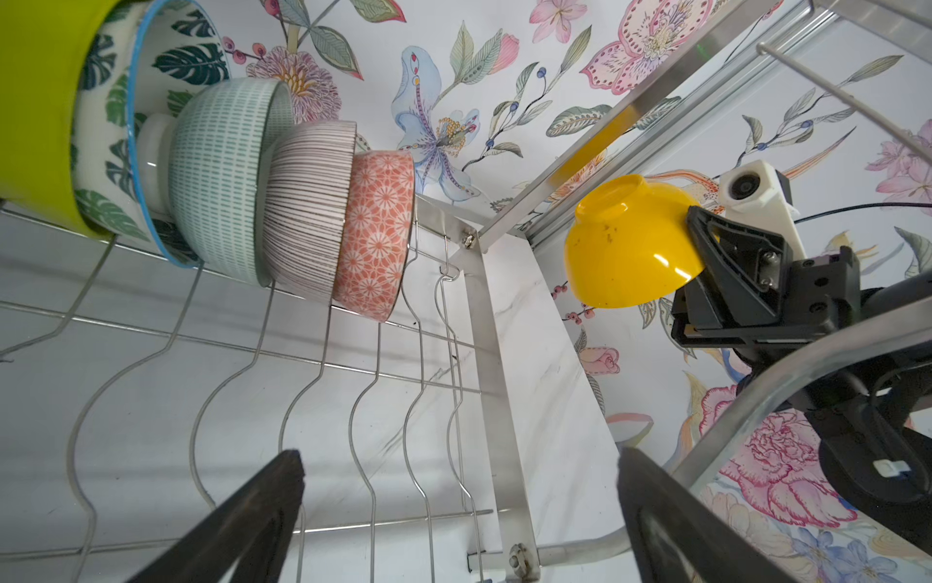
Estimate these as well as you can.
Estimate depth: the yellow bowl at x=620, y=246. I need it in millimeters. 231 mm
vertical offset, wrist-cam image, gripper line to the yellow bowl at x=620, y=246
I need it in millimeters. Up 6 mm
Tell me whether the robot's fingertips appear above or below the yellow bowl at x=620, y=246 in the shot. Below
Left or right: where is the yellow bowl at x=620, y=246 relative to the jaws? Right
